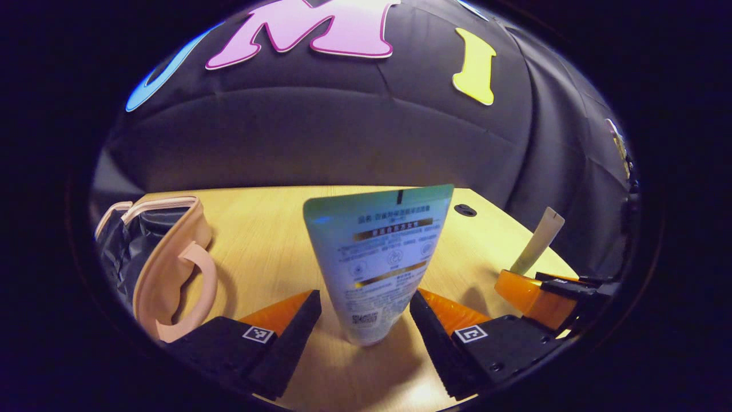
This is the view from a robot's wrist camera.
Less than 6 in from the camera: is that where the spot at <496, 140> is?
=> no
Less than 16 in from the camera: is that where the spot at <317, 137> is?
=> yes
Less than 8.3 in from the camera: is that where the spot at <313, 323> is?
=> yes
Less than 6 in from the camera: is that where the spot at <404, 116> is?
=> no
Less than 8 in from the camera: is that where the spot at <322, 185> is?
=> no
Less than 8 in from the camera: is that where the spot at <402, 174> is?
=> no
